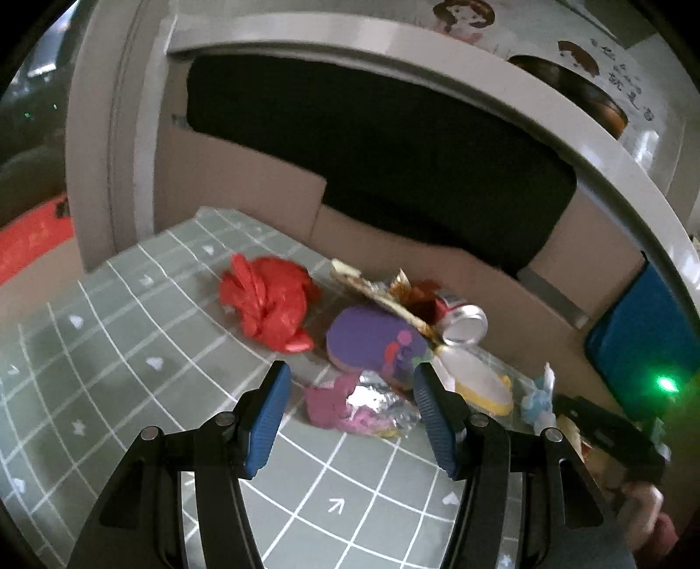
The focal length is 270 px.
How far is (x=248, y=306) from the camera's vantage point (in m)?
0.21

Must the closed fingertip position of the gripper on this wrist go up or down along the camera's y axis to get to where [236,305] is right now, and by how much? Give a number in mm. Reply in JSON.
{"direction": "up", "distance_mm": 27}

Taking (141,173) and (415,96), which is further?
(141,173)

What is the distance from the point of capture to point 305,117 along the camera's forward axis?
0.30m

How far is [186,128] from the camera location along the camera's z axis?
0.40 m

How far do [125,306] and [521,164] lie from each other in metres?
0.44

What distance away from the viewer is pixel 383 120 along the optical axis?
267 mm

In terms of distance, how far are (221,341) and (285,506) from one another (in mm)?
153

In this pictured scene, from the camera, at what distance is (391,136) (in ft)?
0.90

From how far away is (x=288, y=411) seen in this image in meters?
0.20

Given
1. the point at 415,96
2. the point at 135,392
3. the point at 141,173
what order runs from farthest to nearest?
the point at 141,173
the point at 415,96
the point at 135,392

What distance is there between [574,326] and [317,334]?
362 mm

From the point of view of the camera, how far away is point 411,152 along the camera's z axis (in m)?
0.28

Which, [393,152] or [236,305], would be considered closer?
[236,305]

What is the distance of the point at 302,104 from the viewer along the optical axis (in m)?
0.29

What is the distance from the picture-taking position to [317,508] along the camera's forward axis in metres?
0.15

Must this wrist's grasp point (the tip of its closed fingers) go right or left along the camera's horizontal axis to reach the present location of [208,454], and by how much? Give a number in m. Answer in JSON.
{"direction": "left", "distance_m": 0.038}

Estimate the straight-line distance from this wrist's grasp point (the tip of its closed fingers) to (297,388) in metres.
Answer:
0.11

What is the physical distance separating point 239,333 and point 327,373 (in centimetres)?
9.2

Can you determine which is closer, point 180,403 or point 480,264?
point 180,403

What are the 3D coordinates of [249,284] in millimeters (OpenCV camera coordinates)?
(-86, -9, 218)

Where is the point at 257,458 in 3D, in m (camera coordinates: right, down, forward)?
(-0.029, 0.051, 0.069)

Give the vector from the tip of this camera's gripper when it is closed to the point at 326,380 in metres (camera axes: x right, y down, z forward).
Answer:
(-0.022, 0.043, 0.108)

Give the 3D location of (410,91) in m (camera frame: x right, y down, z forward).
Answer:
(0.070, -0.238, 0.242)

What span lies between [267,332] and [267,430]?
13.6 centimetres

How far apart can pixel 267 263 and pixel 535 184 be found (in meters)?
0.30

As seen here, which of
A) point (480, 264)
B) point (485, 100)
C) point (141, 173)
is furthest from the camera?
point (141, 173)
